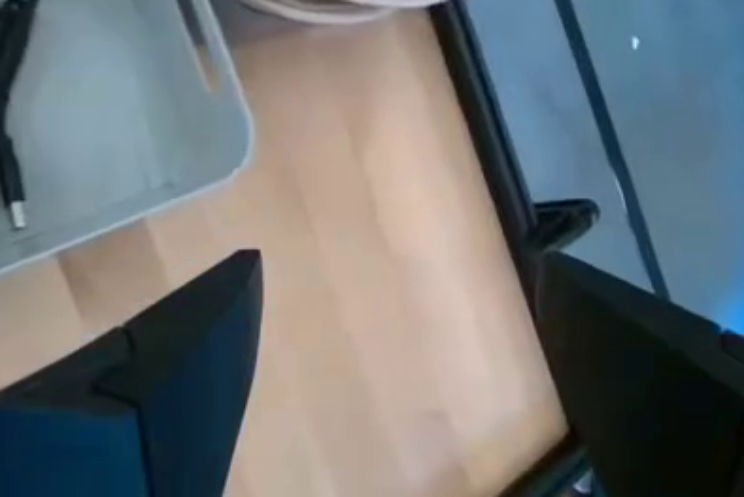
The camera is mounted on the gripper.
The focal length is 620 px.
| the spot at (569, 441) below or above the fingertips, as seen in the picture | below |
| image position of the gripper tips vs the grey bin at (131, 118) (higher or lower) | lower |
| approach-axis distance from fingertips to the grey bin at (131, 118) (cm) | 22.8 |
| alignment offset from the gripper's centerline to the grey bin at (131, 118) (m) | left: 0.128, down: 0.033 |
